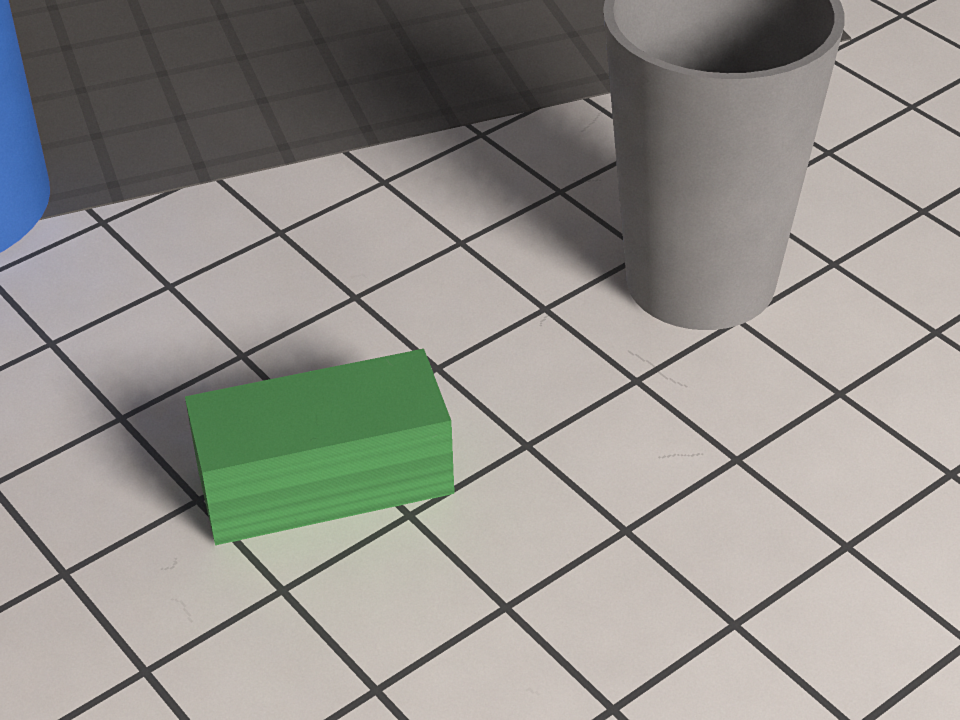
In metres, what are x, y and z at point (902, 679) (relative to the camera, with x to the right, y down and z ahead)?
(0.114, 0.086, 0.490)

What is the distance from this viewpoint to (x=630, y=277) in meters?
0.602

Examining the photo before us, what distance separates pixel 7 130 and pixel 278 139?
4.21 inches

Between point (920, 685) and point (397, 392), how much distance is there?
0.169 meters

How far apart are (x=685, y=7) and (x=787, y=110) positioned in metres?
0.065

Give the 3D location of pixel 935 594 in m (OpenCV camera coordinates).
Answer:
(0.129, 0.066, 0.512)

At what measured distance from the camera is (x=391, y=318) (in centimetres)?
60.2

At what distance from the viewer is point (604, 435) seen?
0.560m

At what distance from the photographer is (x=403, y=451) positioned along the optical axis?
52.6cm

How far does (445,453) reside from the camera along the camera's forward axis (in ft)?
1.742

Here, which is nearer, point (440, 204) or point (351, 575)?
point (351, 575)

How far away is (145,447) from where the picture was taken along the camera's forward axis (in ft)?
1.838

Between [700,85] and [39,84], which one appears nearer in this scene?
[700,85]

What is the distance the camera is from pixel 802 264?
0.619m

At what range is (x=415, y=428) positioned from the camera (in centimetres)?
52.1

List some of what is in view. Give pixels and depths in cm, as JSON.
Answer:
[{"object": "cup", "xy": [714, 145], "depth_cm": 53.5}]

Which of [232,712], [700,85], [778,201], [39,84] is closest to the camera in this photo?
[232,712]
